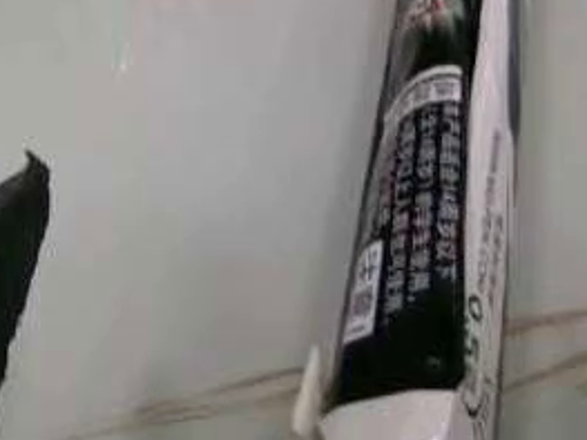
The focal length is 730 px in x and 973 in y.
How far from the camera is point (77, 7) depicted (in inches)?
8.02

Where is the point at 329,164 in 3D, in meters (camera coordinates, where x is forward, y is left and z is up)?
(0.162, -0.008, 0.010)

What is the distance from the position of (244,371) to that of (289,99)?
0.06 m

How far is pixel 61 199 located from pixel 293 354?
64 millimetres

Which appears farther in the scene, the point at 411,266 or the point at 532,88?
the point at 532,88

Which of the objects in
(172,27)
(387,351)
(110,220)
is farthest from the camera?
(172,27)

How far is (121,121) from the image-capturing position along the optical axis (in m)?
0.18

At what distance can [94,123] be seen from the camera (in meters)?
0.18

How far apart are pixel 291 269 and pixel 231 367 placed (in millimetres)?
21

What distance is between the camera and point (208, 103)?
176mm

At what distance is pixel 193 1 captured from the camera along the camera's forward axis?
0.654 ft

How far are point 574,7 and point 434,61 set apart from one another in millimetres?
69

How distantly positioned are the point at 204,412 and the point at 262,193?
41 millimetres

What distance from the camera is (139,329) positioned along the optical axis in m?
0.14

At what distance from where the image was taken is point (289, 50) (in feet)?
0.60

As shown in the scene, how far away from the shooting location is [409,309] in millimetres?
104

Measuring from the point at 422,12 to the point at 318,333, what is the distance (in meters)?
0.05

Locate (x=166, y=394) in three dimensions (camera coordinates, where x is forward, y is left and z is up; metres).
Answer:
(0.136, 0.024, -0.024)

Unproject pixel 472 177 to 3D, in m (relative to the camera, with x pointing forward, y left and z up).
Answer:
(0.118, -0.029, 0.005)

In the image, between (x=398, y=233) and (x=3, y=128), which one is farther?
(x=3, y=128)

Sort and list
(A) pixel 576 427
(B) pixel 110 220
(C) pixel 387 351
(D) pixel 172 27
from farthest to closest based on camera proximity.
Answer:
1. (D) pixel 172 27
2. (B) pixel 110 220
3. (A) pixel 576 427
4. (C) pixel 387 351

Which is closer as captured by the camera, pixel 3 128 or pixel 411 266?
pixel 411 266

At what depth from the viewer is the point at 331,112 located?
0.17 meters
